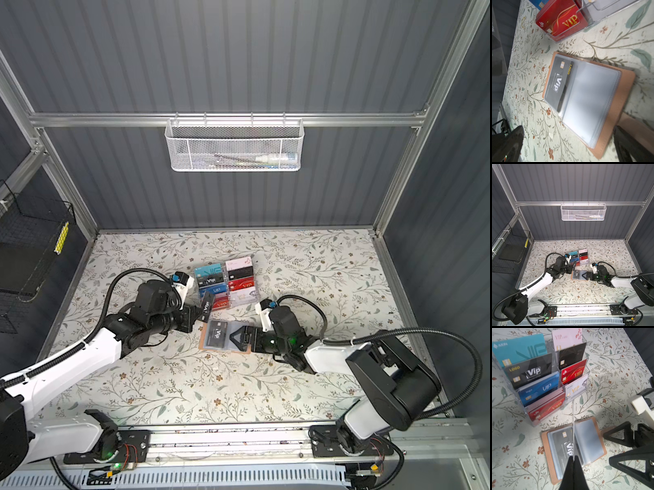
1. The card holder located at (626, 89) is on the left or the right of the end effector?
Right.
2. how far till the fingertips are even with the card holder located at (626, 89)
About 0.019 meters.
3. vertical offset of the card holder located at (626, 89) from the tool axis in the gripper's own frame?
Up: 0.035 meters.
